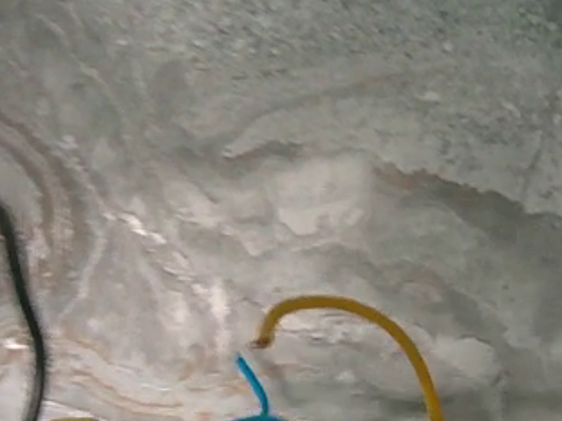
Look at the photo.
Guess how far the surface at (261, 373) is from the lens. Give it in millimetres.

approximately 154 mm

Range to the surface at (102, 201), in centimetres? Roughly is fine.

approximately 18 cm

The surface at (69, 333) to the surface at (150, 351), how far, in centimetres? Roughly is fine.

approximately 3 cm

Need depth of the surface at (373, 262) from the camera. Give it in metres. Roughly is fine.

approximately 0.13 m

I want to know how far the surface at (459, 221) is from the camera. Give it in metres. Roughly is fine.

approximately 0.12 m

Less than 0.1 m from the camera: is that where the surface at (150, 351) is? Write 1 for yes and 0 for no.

0

